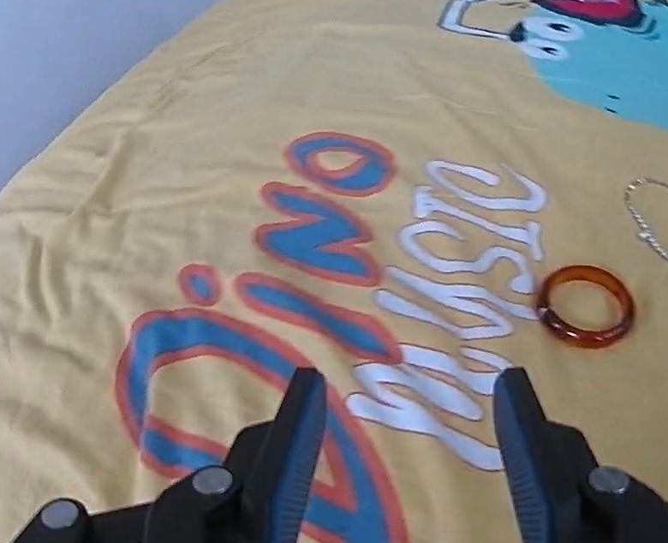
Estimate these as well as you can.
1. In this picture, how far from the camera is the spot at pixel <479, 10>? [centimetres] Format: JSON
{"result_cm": 71.6}
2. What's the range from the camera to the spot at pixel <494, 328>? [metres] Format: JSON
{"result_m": 0.347}
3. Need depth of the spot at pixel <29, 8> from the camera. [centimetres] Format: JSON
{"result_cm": 108.1}
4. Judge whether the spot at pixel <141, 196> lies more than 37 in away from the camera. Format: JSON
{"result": false}
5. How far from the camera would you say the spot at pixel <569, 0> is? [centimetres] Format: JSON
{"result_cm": 72.2}
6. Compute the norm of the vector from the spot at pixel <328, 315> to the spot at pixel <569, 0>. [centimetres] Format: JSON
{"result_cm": 70.8}
